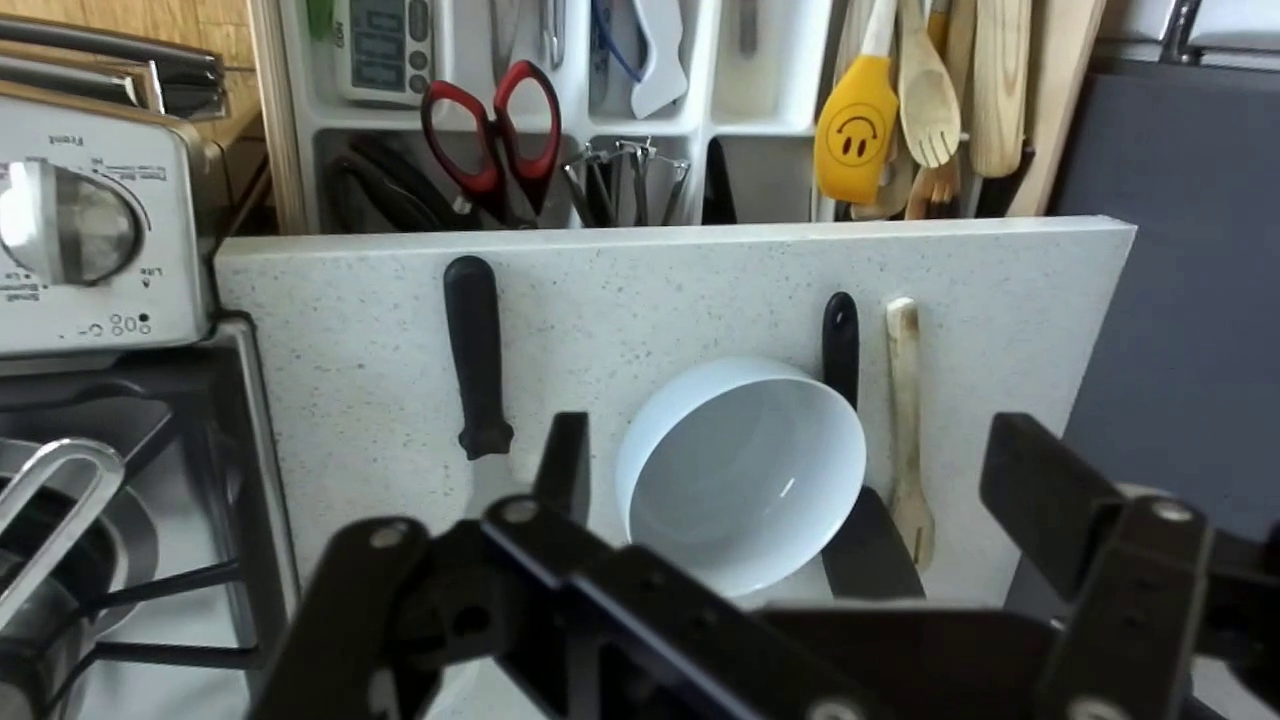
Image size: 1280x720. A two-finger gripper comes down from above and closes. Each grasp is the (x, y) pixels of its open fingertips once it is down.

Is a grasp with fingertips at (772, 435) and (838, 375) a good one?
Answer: Yes

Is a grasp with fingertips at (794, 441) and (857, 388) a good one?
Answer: Yes

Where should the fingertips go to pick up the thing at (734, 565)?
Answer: [[761, 441], [853, 375]]

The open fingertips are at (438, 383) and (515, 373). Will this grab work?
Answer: Yes

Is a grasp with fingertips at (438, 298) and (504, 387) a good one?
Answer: No

